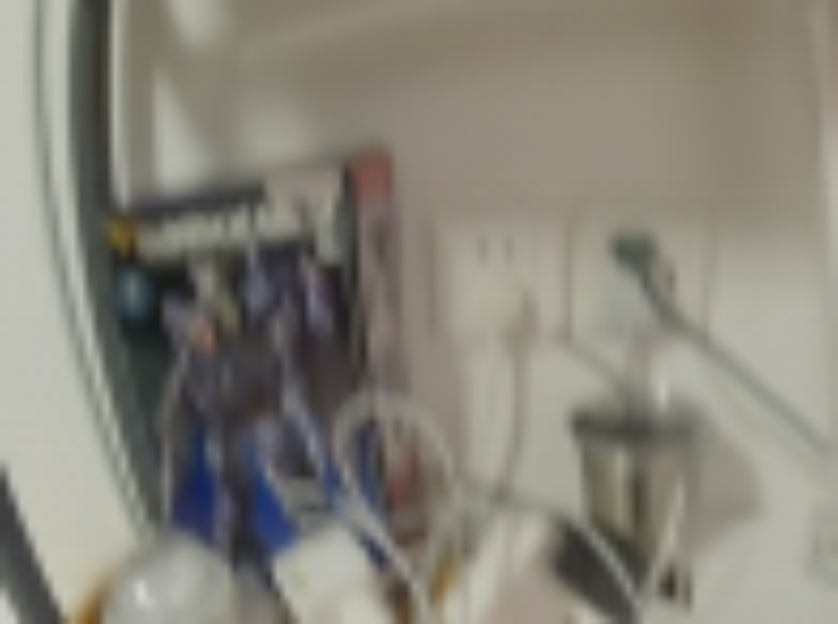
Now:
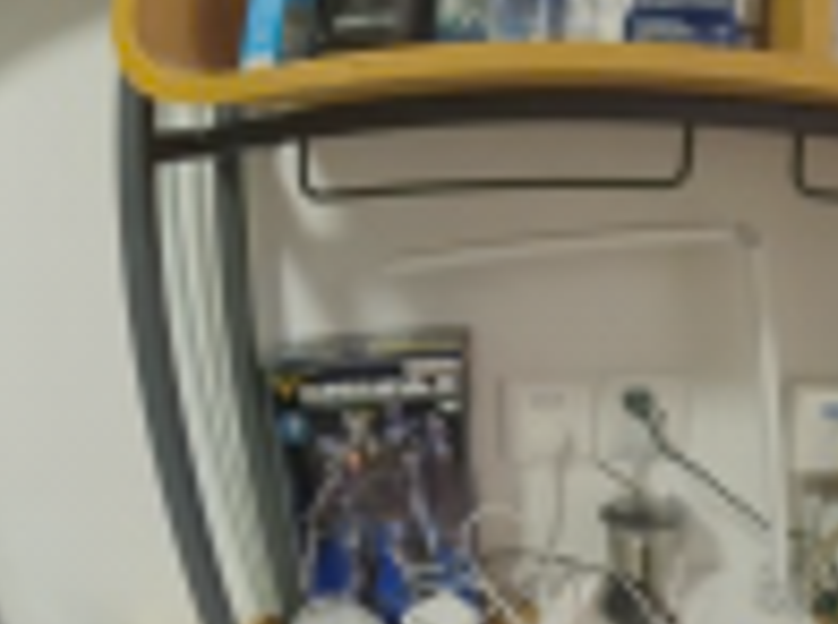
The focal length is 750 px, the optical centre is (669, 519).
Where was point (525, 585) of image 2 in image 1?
[457, 527]
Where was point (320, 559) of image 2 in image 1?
[178, 481]
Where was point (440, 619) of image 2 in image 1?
[317, 572]
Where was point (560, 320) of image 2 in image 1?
[514, 127]
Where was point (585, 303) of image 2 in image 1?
[553, 102]
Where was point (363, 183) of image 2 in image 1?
out of view
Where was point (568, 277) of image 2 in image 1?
[527, 65]
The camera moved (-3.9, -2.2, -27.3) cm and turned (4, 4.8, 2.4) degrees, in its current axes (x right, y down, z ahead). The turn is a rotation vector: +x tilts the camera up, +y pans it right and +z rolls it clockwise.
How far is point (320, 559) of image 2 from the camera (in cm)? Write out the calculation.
In image 1: (178, 481)
Lens distortion: too large to triangulate
Depth by eye ~ 69.8 cm
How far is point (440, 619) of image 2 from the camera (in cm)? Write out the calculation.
In image 1: (317, 572)
Lens distortion: too large to triangulate
Depth by eye ~ 69.6 cm
